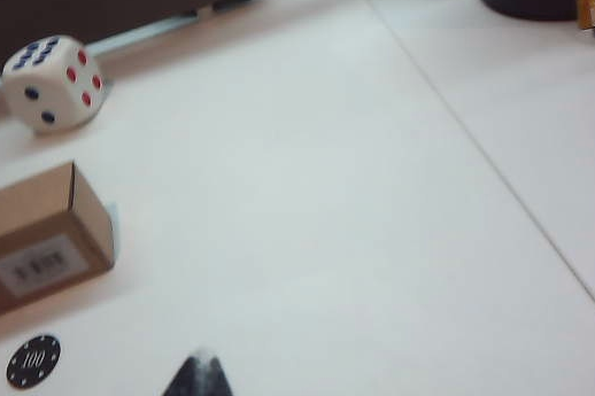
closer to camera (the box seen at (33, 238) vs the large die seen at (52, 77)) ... The box
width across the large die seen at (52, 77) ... 11 cm
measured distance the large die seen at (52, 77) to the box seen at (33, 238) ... 24 cm
